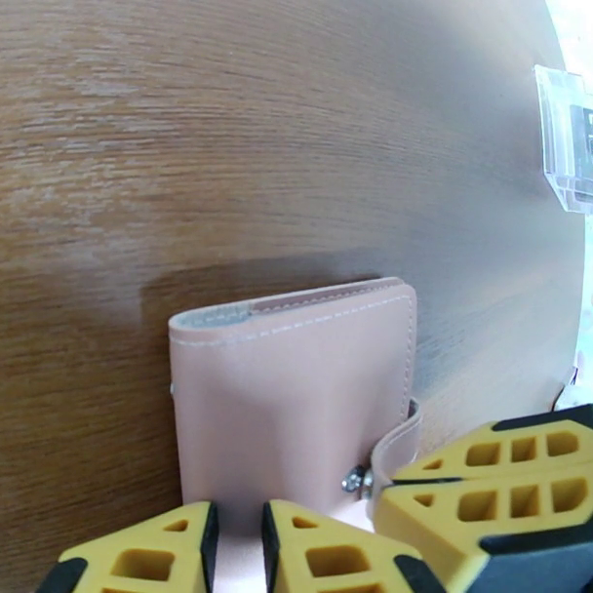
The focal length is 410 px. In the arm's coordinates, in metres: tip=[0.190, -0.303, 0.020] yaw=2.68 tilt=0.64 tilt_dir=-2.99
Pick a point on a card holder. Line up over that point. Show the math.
Card holder: pixel (294, 391)
Spot straight below the gripper: (253, 510)
Gap right in the image ≈ 0.005 m
Gap up in the image ≈ 0.032 m
Image right, in the arm's axes = (cos(yaw), sin(yaw)) = (cos(2.68), sin(2.68)) = (-0.895, 0.445)
Image up, in the arm's axes = (-sin(yaw), cos(yaw)) = (-0.445, -0.895)
Move = gap right × image right + gap up × image up = 0.005 × (-0.895, 0.445) + 0.032 × (-0.445, -0.895) = (-0.019, -0.026) m
New position = tip + move = (0.190, -0.303) + (-0.019, -0.026) = (0.171, -0.329) m
Distance to move = √((-0.019)² + (-0.026)²) = 0.032 m
Already lined up (within 0.02 m)? 0.032 ≥ 0.02, so no
